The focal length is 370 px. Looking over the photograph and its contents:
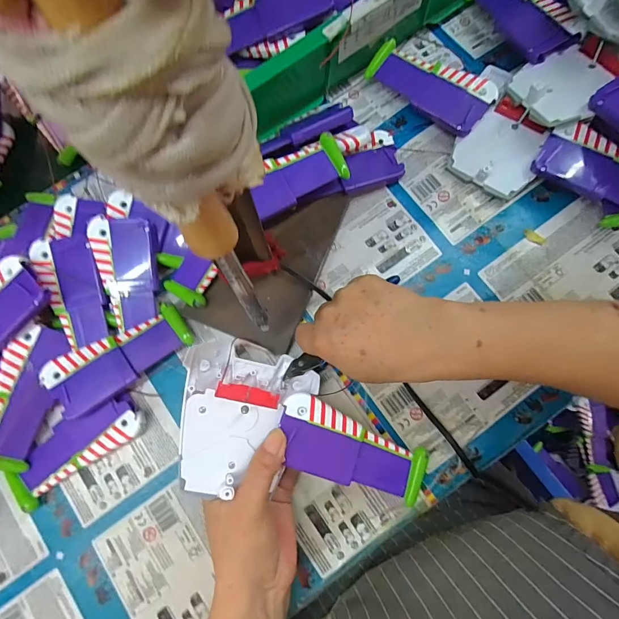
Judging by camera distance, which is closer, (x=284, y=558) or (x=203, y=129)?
(x=203, y=129)

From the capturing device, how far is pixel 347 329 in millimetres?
262

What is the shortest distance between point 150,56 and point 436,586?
0.30m

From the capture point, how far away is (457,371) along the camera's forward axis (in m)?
0.23

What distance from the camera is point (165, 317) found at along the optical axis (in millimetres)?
332

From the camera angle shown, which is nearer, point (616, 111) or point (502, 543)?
point (502, 543)

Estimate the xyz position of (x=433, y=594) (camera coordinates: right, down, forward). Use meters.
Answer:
(0.078, 0.180, 0.237)

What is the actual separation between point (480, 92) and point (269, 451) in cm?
35.9

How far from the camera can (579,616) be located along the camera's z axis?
183mm

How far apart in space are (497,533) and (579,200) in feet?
0.96

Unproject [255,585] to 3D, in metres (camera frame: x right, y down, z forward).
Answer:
(-0.036, 0.182, 0.248)

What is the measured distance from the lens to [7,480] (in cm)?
31.6

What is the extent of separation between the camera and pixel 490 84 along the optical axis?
339mm

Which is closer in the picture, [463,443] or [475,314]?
[475,314]

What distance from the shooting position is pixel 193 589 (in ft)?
1.00

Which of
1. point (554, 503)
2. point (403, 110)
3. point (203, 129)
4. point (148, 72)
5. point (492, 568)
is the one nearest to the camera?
point (148, 72)

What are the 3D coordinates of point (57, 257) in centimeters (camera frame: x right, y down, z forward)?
(-21.9, -4.5, 32.5)

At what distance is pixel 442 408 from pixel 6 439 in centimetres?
36.4

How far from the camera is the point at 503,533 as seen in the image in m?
0.24

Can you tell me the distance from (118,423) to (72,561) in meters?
0.12

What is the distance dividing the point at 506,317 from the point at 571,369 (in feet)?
0.17

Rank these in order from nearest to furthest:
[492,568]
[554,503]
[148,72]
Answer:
[148,72], [492,568], [554,503]

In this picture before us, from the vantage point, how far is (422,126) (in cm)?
36.8
